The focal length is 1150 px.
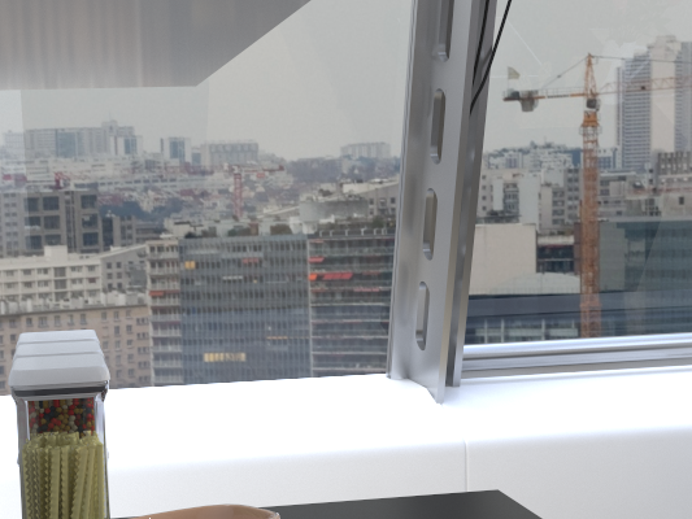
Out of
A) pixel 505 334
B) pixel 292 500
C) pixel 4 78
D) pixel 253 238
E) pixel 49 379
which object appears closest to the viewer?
pixel 49 379

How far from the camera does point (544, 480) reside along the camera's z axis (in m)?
3.36

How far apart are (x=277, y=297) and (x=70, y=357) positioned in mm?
2261

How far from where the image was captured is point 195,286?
351cm

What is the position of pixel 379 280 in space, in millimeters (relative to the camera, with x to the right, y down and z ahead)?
(104, 68, 3654)

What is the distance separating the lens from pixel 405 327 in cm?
370

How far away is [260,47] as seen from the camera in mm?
3311

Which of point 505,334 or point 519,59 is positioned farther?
point 505,334

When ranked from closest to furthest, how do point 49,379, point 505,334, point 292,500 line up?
point 49,379, point 292,500, point 505,334

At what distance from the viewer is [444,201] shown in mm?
3359

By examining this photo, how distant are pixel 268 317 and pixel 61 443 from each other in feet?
7.70

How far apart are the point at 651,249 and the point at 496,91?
0.78 metres

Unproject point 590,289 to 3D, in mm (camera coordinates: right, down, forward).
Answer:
(787, 102, 3851)

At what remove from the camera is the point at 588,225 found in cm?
377

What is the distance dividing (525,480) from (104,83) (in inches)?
82.8

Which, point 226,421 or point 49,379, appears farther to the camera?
point 226,421

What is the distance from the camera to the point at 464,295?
350 cm

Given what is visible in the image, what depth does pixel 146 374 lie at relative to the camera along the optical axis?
3564 mm

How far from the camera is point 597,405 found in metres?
3.55

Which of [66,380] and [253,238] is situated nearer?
[66,380]

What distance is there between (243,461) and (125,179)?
0.89 metres

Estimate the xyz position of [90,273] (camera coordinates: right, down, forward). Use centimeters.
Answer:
(-77, 4, 341)

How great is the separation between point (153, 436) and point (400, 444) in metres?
0.70
